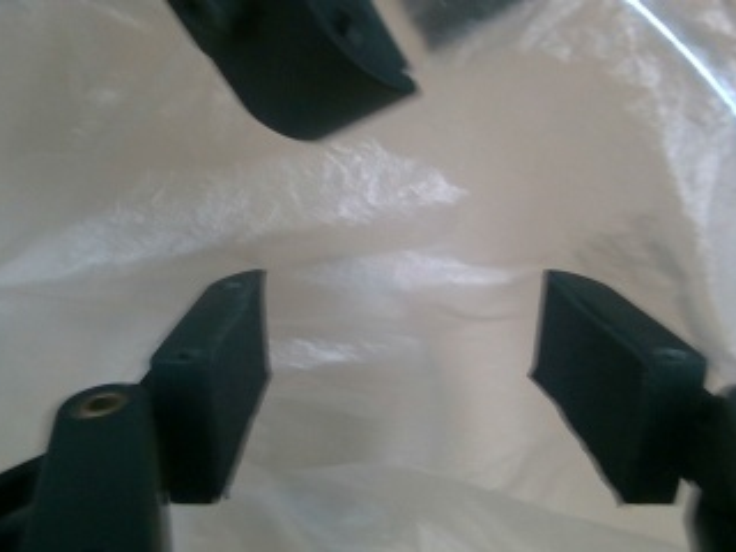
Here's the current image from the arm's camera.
depth from camera for the bag at (359,194)
(Unit: cm) No need to be exact. Don't use digits.
Answer:
twenty-two centimetres
Guess how far the surface at (380,286) is from the lens. (Unit: cm) No need to be exact. Don't use digits.
Answer:
twenty-two centimetres
What distance separates the surface at (205,159) from the camera in cm? No need to be exact. Don't use digits.
Answer:
twenty-two centimetres
Less than 10 centimetres from the camera: is that where the surface at (104,309) is?
Answer:
no
How far away from the viewer does the surface at (86,139) sit in cm? No need to be exact. Don't use digits.
Answer:
twenty-two centimetres
Distance of the surface at (40,146) from the lens in cm? No need to be exact. Don't use digits.
Answer:
twenty-one centimetres
